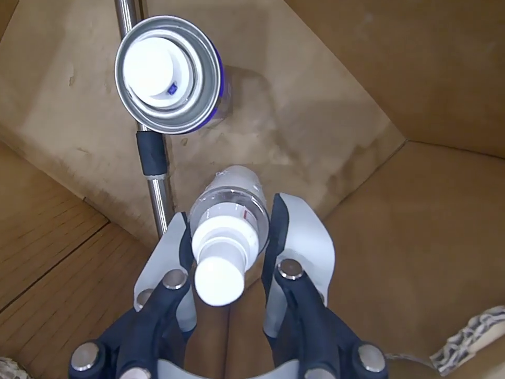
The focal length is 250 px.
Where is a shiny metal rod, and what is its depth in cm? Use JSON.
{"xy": [128, 13], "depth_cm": 16.0}
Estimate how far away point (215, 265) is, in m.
0.074
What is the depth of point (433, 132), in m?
0.159
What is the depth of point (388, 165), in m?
0.201
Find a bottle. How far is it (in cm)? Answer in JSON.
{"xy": [229, 215], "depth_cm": 9.3}
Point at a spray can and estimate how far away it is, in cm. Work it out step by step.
Pixel: (171, 82)
Opposite edges: (148, 18), (190, 131)
Apparent size = √((190 - 148)² + (131 - 18)²) = 121 px
True size ≈ 4.9 cm
Distance from the camera = focal length × true size / apparent size = 250 × 4.9 / 121 = 10.1 cm
